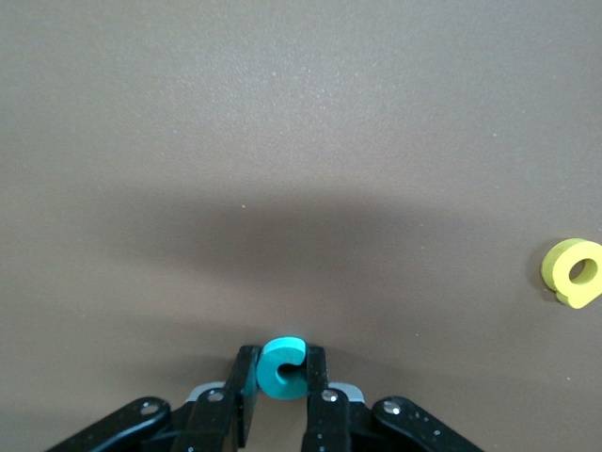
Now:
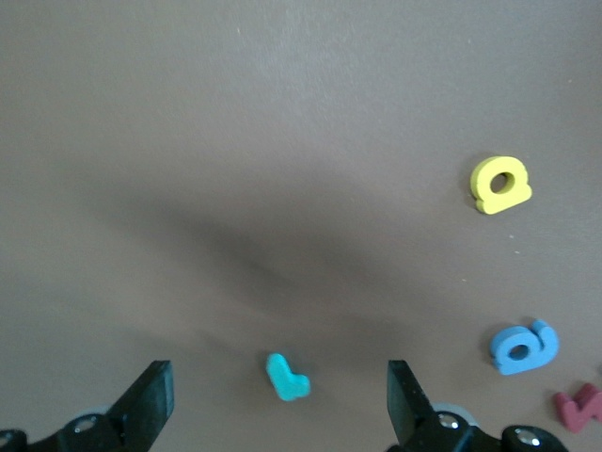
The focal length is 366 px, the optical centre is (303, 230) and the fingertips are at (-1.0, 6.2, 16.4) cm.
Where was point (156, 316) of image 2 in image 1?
out of view
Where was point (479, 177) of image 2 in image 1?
[556, 264]
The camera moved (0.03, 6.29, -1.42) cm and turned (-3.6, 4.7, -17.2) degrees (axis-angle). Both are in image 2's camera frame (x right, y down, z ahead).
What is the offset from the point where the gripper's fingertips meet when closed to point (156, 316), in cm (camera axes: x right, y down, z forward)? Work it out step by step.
Same point in image 1: out of view, so can't triangulate
Depth ≈ 19.0 cm
Right of the camera = (x - centre x) * depth / focal length = (156 - 303) * 19.0 / 366 = -7.6 cm
Down from the camera = (y - centre y) * depth / focal length = (316 - 230) * 19.0 / 366 = 4.5 cm
Offset = (right, down, depth) - fingertips = (-7.6, 4.5, 19.0) - (-1.0, 6.2, 16.4) = (-6.6, -1.7, 2.6) cm
Would closing now pinch that exact spot? no
